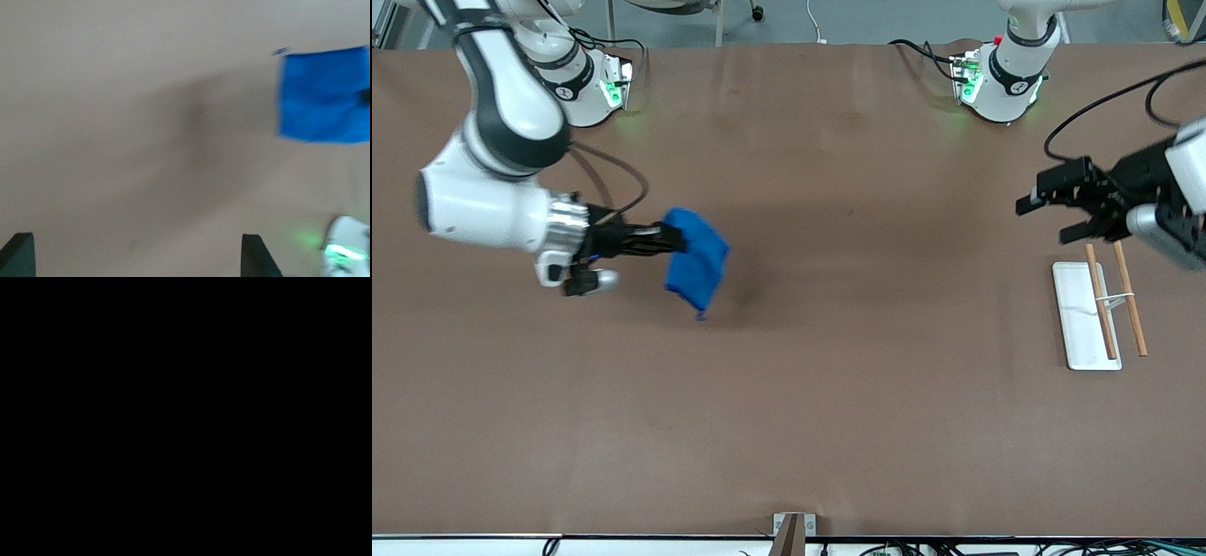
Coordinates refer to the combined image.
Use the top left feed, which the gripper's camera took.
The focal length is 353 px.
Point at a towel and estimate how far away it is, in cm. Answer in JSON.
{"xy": [328, 96], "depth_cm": 53.7}
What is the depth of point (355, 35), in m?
1.10
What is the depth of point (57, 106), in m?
0.58
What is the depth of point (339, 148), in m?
1.07
